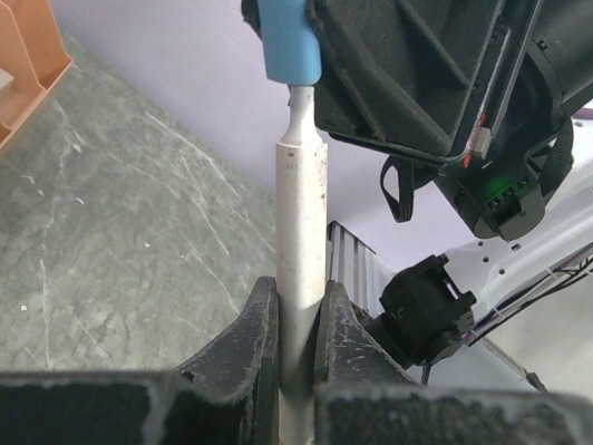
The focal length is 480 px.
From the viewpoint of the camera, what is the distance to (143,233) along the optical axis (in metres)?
0.454

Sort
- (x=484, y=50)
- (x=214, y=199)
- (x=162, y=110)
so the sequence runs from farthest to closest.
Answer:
(x=162, y=110)
(x=214, y=199)
(x=484, y=50)

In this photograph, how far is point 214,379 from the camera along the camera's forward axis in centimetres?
7.4

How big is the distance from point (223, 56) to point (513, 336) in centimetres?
85.6

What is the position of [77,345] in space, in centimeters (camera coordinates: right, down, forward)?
(-14.6, 8.2, 33.0)

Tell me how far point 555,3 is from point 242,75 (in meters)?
0.512

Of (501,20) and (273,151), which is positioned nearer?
(501,20)

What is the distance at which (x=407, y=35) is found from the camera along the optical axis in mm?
134

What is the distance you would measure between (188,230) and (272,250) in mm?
120

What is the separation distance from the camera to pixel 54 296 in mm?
345

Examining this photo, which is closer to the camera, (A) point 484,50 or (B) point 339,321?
(B) point 339,321

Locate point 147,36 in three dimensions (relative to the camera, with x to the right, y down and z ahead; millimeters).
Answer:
(-201, -252, 671)

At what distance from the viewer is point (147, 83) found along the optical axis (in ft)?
2.296

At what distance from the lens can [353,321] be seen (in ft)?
0.341

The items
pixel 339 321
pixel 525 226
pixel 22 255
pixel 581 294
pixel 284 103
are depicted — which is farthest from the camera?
pixel 581 294

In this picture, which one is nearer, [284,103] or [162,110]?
[162,110]

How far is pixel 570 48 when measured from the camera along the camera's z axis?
0.730 ft

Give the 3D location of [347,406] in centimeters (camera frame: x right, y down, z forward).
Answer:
(0.4, 1.3, 3.3)

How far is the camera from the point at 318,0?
0.097 m

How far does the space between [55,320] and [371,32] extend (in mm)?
301

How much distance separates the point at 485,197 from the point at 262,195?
426 mm

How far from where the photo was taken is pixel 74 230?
15.79 inches
